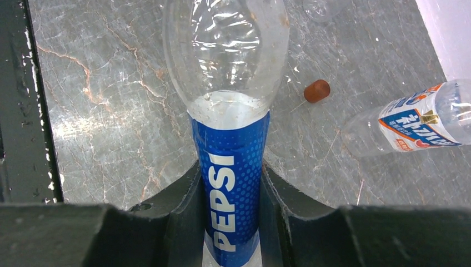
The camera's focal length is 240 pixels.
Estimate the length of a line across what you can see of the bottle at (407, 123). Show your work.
Real span: about 6.7 cm
Edges: (404, 97), (411, 151)
Span in the image = sqrt((411 - 404)^2 + (151 - 97)^2) = 54 px
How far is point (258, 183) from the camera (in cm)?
10.6
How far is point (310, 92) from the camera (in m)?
0.371
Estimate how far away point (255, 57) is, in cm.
8.1
